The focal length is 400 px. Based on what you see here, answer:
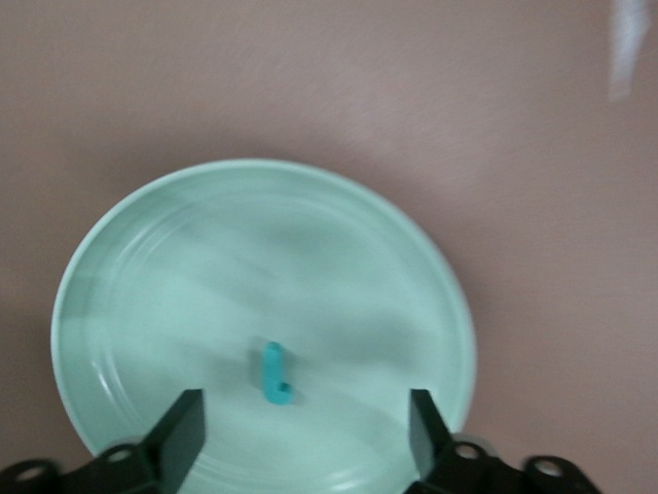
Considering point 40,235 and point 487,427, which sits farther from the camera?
point 487,427

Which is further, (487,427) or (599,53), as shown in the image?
(487,427)

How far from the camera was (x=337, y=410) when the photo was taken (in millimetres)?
215

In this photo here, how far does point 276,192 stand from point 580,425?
0.215 meters

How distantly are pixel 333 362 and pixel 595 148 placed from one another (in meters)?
0.166

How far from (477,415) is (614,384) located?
77 millimetres

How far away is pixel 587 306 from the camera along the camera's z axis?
20.8 cm

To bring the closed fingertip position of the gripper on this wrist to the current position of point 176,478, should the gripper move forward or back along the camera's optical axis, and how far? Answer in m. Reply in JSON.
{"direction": "back", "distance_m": 0.039}

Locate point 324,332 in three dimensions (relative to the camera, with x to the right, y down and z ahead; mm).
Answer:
(-4, 42, 205)

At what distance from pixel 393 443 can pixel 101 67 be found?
0.233 meters

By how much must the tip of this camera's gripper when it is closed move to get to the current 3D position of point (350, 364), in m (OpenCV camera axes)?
(0.020, -0.003, 0.045)

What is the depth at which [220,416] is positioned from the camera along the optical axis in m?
0.216

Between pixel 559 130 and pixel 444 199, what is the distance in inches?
2.43

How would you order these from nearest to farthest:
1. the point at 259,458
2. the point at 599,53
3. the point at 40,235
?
the point at 599,53 → the point at 40,235 → the point at 259,458

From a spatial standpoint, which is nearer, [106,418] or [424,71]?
[424,71]

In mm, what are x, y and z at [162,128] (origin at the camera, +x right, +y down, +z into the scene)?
(-79, -58, 186)

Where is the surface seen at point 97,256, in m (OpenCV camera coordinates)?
(-0.107, 0.002, 0.180)

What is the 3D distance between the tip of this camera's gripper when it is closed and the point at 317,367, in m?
0.045

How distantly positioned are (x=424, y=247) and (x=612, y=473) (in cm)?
19.3

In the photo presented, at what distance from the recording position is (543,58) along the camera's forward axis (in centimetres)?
17.8

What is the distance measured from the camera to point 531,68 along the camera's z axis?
179mm

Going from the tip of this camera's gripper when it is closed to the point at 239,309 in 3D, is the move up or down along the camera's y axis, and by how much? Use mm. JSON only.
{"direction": "up", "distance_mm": 33}

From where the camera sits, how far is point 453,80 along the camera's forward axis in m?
0.181

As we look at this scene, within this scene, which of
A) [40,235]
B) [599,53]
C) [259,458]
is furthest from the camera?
[259,458]

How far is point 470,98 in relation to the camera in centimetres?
18.3

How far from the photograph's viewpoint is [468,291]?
0.206 m

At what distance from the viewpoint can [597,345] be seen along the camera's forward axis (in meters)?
0.214
